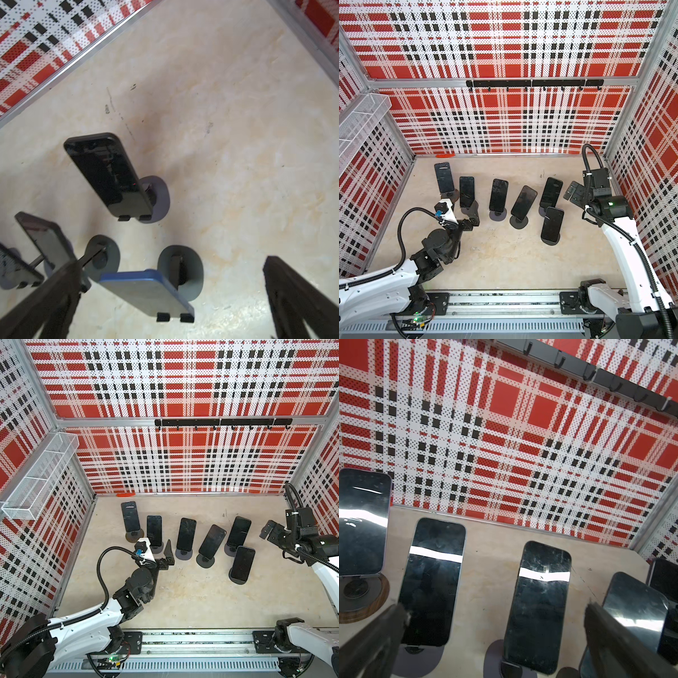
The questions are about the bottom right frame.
[INFO] the stand located at (354, 603) offset from gripper (L/R): Left 21.1 centimeters.
[INFO] fingertip distance (the phones located at (431, 582)): 17.7 centimeters.
[INFO] forward TCP travel left to the stand located at (354, 603): 14.0 centimeters.
